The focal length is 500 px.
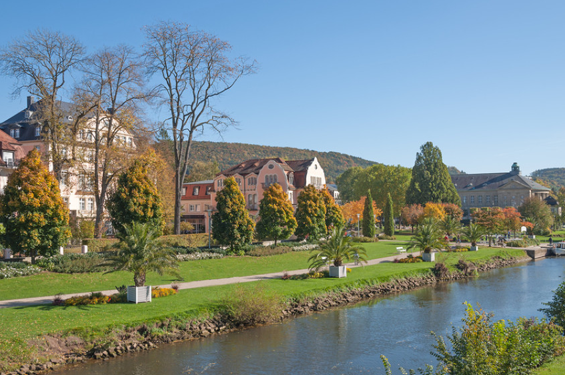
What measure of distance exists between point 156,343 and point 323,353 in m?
6.21

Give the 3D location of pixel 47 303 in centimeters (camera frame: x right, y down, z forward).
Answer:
(-993, 488, 2113)

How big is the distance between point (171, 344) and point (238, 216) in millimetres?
20285

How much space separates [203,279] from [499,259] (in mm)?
30081

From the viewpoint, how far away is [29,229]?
28.3m

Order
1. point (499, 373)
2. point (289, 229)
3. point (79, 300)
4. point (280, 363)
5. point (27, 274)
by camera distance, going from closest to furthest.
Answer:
point (499, 373) → point (280, 363) → point (79, 300) → point (27, 274) → point (289, 229)

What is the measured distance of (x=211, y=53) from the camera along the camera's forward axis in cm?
4364

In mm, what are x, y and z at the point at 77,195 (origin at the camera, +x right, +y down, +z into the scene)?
(-22400, 918, 54755)

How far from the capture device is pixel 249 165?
73626 millimetres

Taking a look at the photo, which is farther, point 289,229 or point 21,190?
point 289,229

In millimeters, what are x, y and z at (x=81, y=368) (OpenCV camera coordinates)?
(-6432, 5785, 15964)

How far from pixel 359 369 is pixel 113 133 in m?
33.5

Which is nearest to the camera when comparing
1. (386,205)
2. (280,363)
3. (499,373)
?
(499,373)

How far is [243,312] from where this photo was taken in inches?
851

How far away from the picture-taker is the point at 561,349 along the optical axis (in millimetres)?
14422

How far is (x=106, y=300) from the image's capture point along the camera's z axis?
2161 cm

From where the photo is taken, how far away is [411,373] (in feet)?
36.2

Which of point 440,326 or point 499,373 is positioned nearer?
point 499,373

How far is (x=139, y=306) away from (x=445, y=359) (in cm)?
1342

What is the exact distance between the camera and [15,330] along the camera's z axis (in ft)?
54.7

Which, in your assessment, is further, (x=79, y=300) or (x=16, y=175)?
(x=16, y=175)

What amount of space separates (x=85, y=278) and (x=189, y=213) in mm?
46286

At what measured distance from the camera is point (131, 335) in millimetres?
18232
